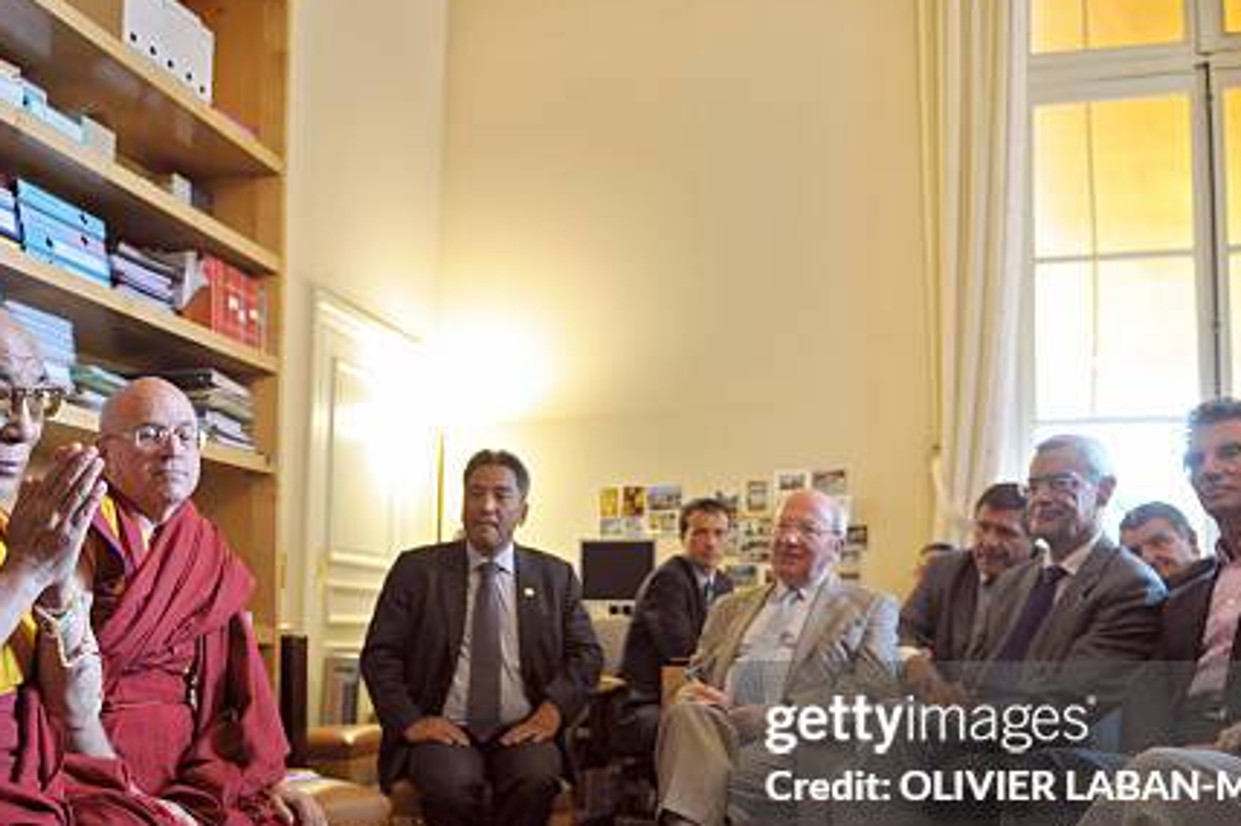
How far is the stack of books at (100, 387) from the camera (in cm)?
295.3
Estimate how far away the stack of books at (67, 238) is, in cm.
281.2
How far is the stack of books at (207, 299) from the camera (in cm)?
334.2
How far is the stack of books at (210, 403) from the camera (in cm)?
336.4
